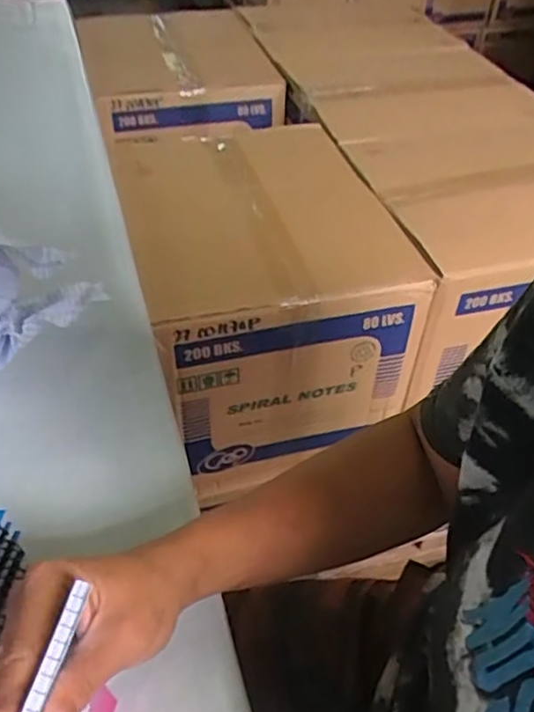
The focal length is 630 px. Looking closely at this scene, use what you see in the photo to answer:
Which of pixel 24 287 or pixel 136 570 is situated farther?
pixel 24 287

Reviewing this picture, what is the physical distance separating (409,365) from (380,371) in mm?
40

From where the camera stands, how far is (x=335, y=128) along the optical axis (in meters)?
0.972

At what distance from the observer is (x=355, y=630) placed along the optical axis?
1.590ft

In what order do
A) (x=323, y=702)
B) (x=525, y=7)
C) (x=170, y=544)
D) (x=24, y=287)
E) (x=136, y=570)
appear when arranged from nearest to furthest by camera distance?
1. (x=136, y=570)
2. (x=170, y=544)
3. (x=323, y=702)
4. (x=24, y=287)
5. (x=525, y=7)

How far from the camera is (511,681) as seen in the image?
10.26 inches

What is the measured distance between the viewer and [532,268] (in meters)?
0.766

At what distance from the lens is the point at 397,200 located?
84.6 cm

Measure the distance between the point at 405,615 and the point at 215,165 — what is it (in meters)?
0.685

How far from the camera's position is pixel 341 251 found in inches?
31.21

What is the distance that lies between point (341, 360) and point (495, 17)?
198.3 centimetres

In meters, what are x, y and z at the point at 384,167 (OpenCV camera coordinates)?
(0.163, -0.261, 0.889)

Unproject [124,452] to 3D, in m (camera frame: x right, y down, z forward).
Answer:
(-0.109, 0.074, 0.483)

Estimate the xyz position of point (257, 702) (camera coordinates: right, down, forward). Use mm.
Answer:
(-7, 251, 451)

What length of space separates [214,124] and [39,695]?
97.3cm

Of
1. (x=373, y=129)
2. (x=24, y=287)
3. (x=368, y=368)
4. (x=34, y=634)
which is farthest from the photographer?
(x=373, y=129)

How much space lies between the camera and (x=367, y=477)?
394mm

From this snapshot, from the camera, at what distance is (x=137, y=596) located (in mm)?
287

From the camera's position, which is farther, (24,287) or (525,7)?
(525,7)

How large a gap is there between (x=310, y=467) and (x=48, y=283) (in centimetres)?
28.6

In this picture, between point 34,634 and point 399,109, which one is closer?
point 34,634

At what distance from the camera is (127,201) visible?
0.846 meters

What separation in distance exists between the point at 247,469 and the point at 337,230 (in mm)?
340
